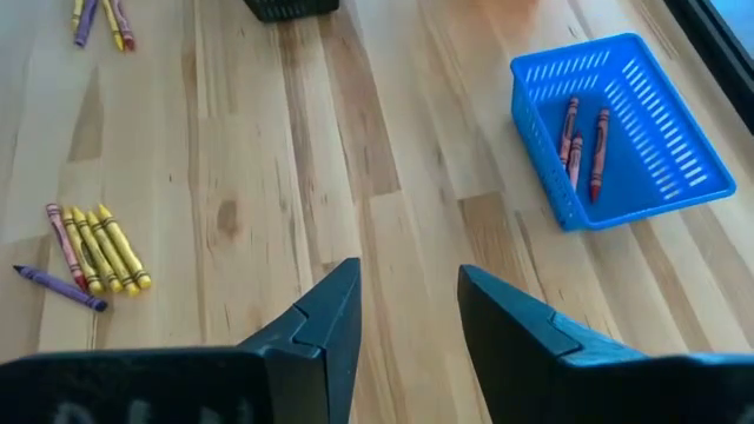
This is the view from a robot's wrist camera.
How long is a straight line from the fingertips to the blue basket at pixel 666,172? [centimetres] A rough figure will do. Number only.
30

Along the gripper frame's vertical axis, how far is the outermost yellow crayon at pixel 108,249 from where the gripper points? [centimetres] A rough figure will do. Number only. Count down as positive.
9

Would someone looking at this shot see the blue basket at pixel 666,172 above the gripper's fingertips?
yep

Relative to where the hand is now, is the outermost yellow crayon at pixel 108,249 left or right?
left

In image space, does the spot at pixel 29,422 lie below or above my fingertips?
below

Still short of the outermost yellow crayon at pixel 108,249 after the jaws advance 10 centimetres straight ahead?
yep

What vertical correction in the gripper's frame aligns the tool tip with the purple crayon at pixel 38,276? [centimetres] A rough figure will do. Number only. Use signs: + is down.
10

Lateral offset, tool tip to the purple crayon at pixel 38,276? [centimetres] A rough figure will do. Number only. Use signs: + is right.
-30

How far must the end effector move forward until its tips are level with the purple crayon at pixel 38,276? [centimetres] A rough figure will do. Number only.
18

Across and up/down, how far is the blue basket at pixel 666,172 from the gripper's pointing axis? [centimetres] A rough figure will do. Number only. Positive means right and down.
[22, 2]

